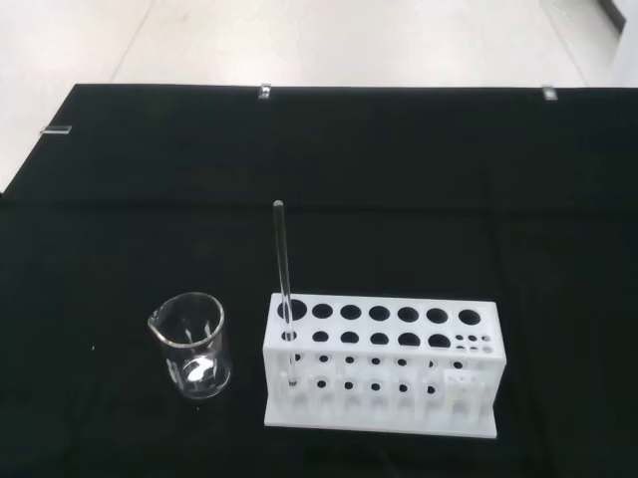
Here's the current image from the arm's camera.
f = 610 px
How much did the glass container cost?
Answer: Can't tell from the photo
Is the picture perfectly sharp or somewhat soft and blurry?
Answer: Somewhat soft and blurry
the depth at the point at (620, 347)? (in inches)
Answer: 26.8 inches.
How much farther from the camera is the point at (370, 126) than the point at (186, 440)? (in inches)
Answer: 15.8 inches.
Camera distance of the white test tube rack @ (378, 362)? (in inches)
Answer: 23.6 inches.
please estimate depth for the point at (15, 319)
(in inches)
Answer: 28.3 inches.
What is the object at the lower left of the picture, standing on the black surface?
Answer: A clear glass beaker
